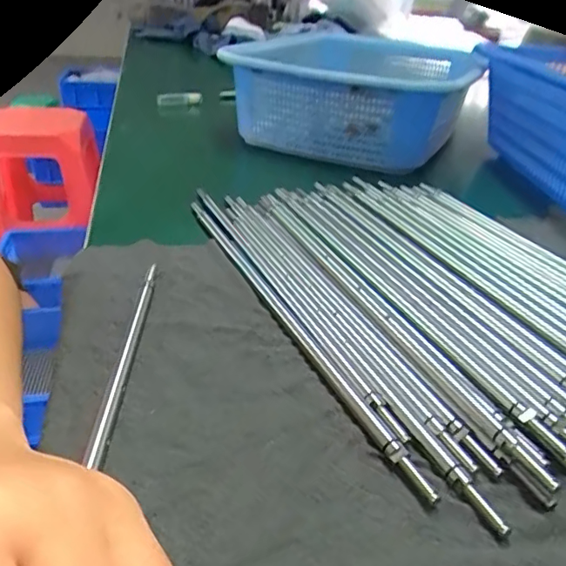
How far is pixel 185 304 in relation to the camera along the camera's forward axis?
0.290 meters

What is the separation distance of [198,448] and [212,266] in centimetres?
13.8

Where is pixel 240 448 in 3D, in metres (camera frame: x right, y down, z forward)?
(-0.016, 0.064, 0.208)

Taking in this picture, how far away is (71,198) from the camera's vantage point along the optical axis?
1.334 metres

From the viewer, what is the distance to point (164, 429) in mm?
215

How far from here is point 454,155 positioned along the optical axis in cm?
61.9

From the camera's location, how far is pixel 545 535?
0.606ft

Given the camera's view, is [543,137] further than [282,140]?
No

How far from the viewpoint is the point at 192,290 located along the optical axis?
300 mm

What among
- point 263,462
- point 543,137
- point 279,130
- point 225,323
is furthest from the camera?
point 279,130

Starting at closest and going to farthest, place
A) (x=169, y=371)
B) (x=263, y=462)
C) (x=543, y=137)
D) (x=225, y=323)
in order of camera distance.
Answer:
(x=263, y=462) → (x=169, y=371) → (x=225, y=323) → (x=543, y=137)

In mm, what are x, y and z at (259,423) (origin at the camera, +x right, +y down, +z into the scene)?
(-10, 57, 219)

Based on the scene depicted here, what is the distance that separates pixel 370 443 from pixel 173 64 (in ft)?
3.099

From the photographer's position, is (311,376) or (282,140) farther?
(282,140)

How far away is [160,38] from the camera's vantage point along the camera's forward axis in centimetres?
102.7

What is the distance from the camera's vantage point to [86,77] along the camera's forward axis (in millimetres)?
1720

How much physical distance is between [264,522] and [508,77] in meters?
0.407

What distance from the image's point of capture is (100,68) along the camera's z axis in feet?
5.633

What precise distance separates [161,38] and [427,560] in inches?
41.75

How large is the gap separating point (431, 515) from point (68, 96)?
1854 mm

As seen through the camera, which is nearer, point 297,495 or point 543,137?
point 297,495

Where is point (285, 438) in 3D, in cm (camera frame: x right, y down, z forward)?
(0.1, 6.2, 21.4)

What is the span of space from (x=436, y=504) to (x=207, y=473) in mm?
83
